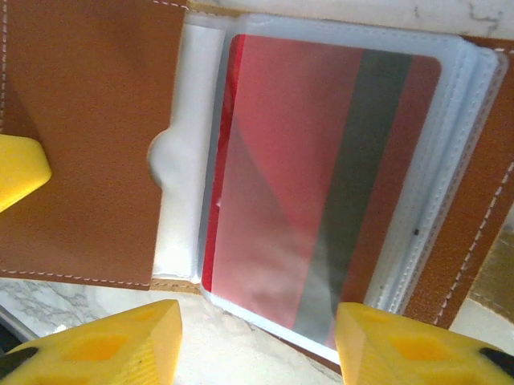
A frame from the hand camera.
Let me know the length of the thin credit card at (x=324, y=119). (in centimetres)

I make the thin credit card at (x=324, y=119) about 8 centimetres.

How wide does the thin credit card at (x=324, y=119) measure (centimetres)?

Something like 5 centimetres.

